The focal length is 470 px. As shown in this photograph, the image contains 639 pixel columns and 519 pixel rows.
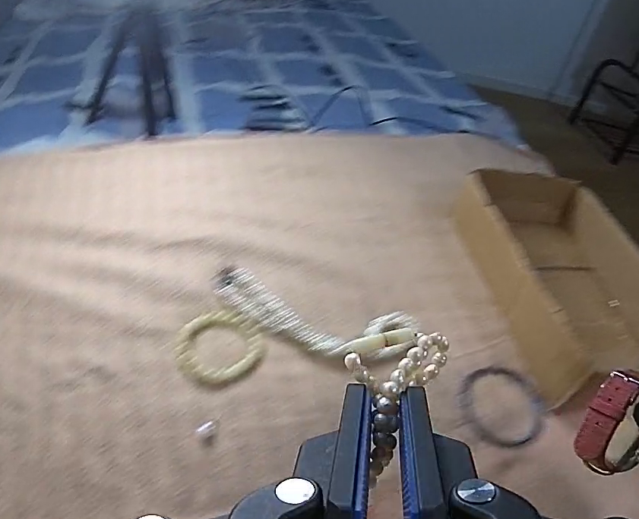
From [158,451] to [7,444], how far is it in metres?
0.11

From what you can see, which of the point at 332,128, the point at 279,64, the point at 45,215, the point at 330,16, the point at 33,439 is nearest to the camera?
the point at 33,439

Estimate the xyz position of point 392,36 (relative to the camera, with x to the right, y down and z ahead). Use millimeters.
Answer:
(165, -552, 1051)

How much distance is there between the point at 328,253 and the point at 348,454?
1.085 feet

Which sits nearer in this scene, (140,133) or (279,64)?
(140,133)

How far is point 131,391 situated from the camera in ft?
0.94

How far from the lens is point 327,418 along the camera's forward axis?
0.983 ft

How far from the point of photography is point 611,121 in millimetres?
2026

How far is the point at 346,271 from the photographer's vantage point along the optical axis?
404mm

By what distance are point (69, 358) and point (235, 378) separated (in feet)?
0.40

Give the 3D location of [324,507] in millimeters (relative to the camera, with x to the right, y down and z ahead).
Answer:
(0, 44, 75)

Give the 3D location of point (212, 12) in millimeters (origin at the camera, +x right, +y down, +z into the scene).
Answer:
(-254, -551, 929)

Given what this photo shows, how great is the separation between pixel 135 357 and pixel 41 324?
83 mm

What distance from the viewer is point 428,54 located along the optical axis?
100.1 centimetres

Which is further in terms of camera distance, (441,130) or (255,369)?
(441,130)

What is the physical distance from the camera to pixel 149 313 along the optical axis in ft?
1.09

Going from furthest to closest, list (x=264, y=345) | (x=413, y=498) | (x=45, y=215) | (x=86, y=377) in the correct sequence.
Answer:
(x=45, y=215) > (x=264, y=345) > (x=86, y=377) > (x=413, y=498)

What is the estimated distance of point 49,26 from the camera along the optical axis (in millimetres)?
773

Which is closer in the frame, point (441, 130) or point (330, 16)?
point (441, 130)

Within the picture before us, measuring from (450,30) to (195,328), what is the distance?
175.9 cm

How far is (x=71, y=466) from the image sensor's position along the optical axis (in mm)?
238

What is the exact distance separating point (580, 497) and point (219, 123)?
559 millimetres

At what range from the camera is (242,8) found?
0.97 meters
